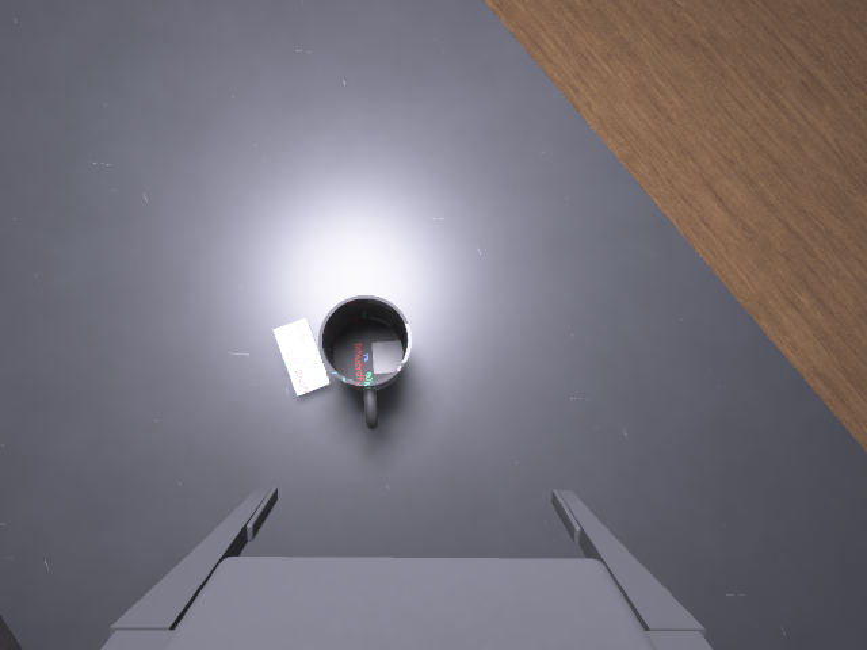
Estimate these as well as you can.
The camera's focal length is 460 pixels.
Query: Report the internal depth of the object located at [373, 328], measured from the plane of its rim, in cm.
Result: 9
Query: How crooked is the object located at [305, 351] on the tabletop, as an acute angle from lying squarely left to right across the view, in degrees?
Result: 68
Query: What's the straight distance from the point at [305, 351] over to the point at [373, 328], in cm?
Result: 7
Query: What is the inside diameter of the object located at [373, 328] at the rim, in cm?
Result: 7
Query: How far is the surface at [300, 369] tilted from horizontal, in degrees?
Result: 0
